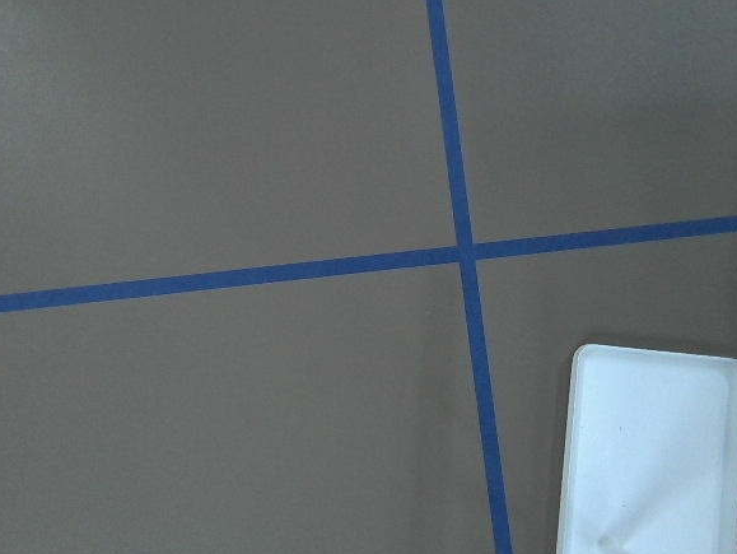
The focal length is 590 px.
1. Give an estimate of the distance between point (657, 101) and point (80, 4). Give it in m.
~0.37 meters
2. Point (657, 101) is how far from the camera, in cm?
~38 centimeters
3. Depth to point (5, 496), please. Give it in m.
~0.34 meters
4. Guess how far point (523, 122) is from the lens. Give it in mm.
~376 millimeters
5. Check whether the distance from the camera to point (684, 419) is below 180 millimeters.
No
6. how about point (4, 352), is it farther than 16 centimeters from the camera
Yes
